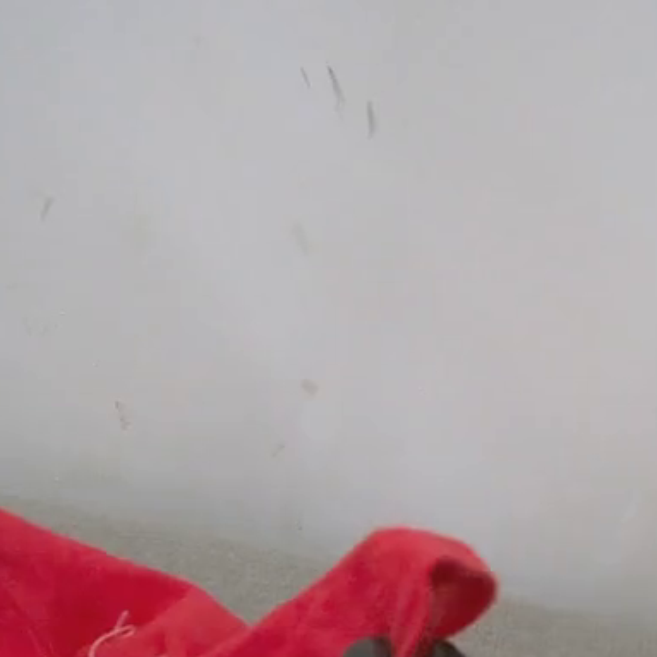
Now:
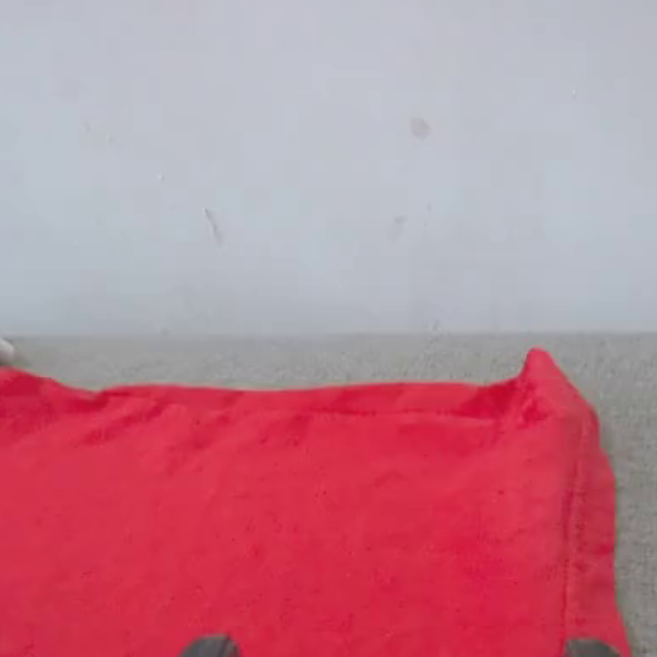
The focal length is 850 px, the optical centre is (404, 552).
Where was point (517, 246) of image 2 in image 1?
[374, 485]
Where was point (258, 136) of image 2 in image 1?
[174, 358]
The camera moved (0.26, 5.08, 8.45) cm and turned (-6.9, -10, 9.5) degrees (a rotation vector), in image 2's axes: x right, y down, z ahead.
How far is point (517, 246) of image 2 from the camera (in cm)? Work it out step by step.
Match in image 1: (374, 485)
Lens distortion: small
Without the rotation = (374, 485) rotated by (6.9, 10, -9.5) degrees = (504, 373)
Parallax in y = 373 − 246 = 127 px
Pixels from centre = 373 − 552 = -179 px
Depth = (focal length × move down − pixels from centre × move ahead) ÷ parallax = (850 × 5.08 − (-179) × 8.45) ÷ 127 = (4318 − (-1512.55)) ÷ 127 = 5830.55 ÷ 127 = 45.9 cm
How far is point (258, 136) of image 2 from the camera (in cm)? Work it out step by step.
Match in image 1: (174, 358)
Lens distortion: small
Without the rotation = (174, 358) rotated by (6.9, 10, -9.5) degrees = (285, 285)
Parallax in y = 285 − 136 = 149 px
Pixels from centre = 285 − 552 = -267 px
Depth = (focal length × move down − pixels from centre × move ahead) ÷ parallax = (850 × 5.08 − (-267) × 8.45) ÷ 149 = (4318 − (-2256.15)) ÷ 149 = 6574.15 ÷ 149 = 44.1 cm
